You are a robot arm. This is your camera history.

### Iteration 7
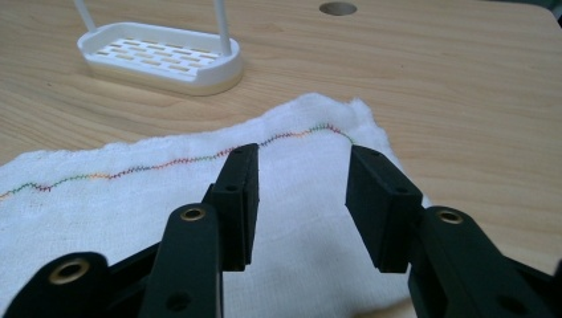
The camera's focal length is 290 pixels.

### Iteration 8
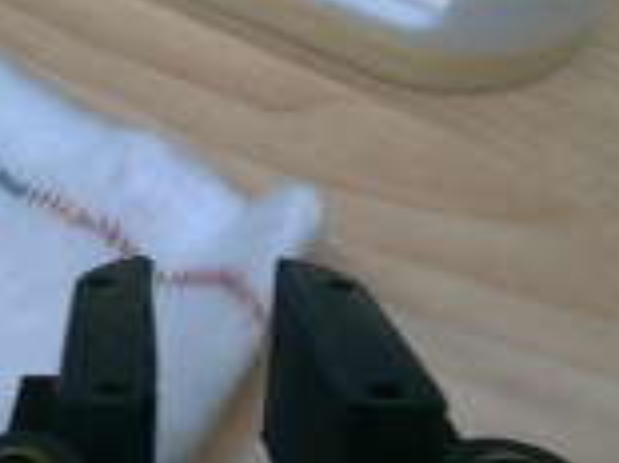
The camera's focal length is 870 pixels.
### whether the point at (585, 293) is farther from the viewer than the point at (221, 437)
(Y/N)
Y

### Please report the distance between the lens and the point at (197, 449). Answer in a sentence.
The distance between the lens and the point at (197, 449) is 0.126 m.

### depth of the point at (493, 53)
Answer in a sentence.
The camera is separated from the point at (493, 53) by 0.187 m.

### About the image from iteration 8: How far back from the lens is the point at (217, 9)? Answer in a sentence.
Measured from the camera, the point at (217, 9) is 0.206 m away.

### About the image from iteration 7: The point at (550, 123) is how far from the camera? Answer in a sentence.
The z-distance from the camera to the point at (550, 123) is 0.209 m.

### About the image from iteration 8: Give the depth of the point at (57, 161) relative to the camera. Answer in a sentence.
From the look of it, the point at (57, 161) is 0.162 m from the camera.

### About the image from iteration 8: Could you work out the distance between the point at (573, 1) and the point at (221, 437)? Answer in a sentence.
In the real scene, the point at (573, 1) and the point at (221, 437) are separated by 0.113 m, point to point.

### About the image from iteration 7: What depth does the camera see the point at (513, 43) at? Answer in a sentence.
The picture puts the point at (513, 43) at a depth of 0.296 m.

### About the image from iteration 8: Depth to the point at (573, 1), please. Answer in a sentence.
The camera sees the point at (573, 1) at a depth of 0.185 m.

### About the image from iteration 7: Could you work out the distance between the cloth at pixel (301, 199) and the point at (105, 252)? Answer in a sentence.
The real-world distance between the cloth at pixel (301, 199) and the point at (105, 252) is approximately 0.104 m.

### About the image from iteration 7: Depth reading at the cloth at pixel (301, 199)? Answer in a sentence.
The z-distance from the camera to the cloth at pixel (301, 199) is 0.162 m.

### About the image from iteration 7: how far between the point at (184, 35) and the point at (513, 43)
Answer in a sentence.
Between the point at (184, 35) and the point at (513, 43), the distance is 0.336 m.

